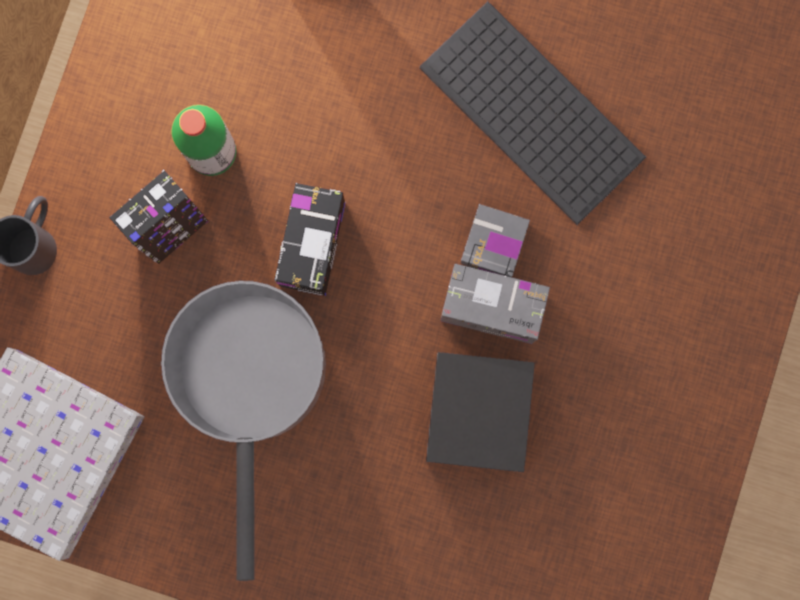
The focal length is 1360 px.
[INFO] foreground pick, the bottle @ [204, 140] vs the surface at [8, 193]: bottle @ [204, 140]
[INFO] depth at the box @ [55, 452] (m): 1.7
[INFO] d(the box @ [55, 452], the bottle @ [204, 140]) (m): 0.4
[INFO] the surface at [443, 315] distance to camera (m): 1.7
